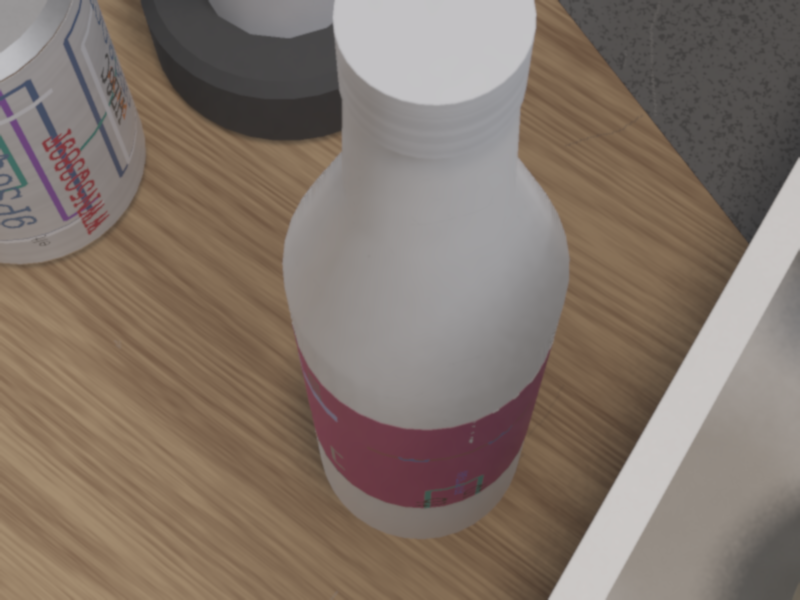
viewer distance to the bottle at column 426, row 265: 25.5 centimetres
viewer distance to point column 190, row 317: 43.9 centimetres
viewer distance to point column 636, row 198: 45.3 centimetres
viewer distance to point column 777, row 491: 41.4 centimetres
